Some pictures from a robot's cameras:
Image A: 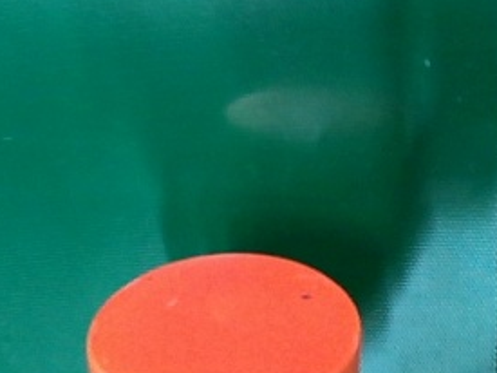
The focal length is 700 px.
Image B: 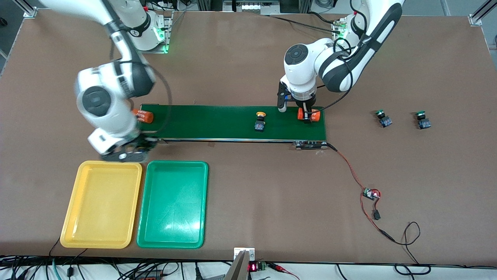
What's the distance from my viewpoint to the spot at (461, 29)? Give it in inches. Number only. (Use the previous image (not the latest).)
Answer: 5.5
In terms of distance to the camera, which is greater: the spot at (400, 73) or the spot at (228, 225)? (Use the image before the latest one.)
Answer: spot at (228, 225)
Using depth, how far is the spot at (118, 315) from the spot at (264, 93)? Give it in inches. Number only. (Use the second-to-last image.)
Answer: 2.3
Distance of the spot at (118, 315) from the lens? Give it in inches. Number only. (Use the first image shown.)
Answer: 4.8
